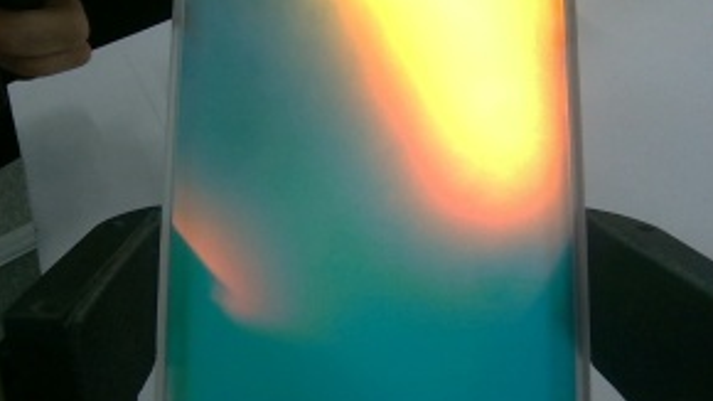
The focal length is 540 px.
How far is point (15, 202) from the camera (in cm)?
160.6
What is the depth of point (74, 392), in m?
0.063
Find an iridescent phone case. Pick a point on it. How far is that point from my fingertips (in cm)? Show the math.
Where the fingertips would meet: pixel (361, 244), depth: about 11.2 cm
Iridescent phone case: pixel (372, 367), depth: about 7.7 cm
Ahead = object depth - fingertip depth = 7.7 - 11.2 = -3.5 cm
Right of the fingertips: about -0.1 cm
Down from the fingertips: about 1.6 cm
Total distance = sqrt(ahead^2 + right^2 + down^2) = sqrt((-3.5)^2 + (-0.1)^2 + 1.6^2) = 3.8 cm
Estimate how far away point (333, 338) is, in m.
0.077
